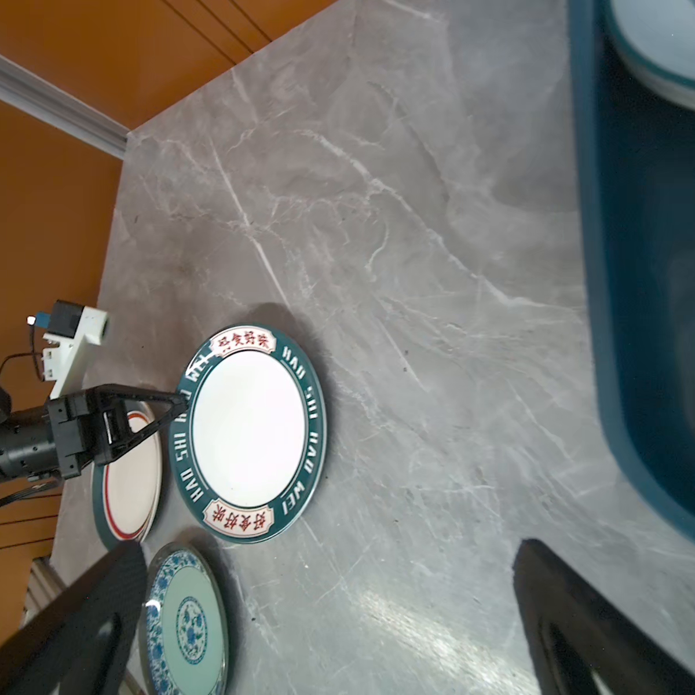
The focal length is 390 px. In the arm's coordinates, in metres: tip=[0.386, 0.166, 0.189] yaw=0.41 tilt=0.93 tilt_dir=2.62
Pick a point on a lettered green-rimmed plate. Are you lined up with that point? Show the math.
Lettered green-rimmed plate: at (245, 442)
Going straight down, the gripper lands at: (517, 491)
Error right in the image ≈ -0.241 m
Error up in the image ≈ 0.024 m
Image right, in the arm's axes = (cos(yaw), sin(yaw)) = (cos(0.41), sin(0.41)) = (0.917, 0.399)
Image up, in the arm's axes = (-sin(yaw), cos(yaw)) = (-0.399, 0.917)
Move = error right × image right + error up × image up = -0.241 × (0.917, 0.399) + 0.024 × (-0.399, 0.917) = (-0.231, -0.074) m
New position = tip + move = (0.386, 0.166) + (-0.231, -0.074) = (0.155, 0.092) m
Length of the move = √((-0.231)² + (-0.074)²) = 0.243 m
Lined up (within 0.02 m)? 0.243 ≥ 0.02, so no
